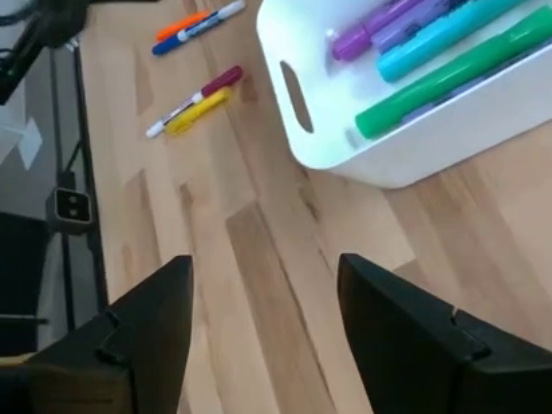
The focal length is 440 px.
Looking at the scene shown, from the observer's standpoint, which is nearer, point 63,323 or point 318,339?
point 318,339

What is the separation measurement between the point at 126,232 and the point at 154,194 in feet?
0.185

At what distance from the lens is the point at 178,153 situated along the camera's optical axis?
16.98 inches

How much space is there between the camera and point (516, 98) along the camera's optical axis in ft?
0.683

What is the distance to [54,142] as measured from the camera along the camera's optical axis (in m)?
2.450

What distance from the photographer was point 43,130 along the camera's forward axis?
258.4 cm

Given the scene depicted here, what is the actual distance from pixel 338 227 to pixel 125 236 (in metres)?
0.257

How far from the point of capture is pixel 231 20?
1.393 ft

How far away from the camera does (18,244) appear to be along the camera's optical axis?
207.2 cm

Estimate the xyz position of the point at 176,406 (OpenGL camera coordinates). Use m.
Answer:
(-0.021, -0.041, -0.088)

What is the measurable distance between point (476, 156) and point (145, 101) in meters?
0.363

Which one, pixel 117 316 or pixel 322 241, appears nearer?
pixel 117 316

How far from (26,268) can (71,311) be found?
384 millimetres

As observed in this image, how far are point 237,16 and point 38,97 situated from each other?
113.42 inches

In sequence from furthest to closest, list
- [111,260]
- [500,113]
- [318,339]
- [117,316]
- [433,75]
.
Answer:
[111,260] > [318,339] > [433,75] > [500,113] > [117,316]

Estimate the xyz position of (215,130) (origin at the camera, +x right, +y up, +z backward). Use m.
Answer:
(-0.058, 0.072, -0.406)

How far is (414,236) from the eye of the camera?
0.902ft

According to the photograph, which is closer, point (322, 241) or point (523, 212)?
point (523, 212)

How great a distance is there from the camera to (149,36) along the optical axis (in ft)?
1.688

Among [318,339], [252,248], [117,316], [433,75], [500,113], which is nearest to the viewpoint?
[117,316]

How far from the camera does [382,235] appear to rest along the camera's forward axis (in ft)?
0.941

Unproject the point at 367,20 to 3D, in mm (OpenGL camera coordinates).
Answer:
(63, 129, -306)

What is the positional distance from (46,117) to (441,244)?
9.405 feet
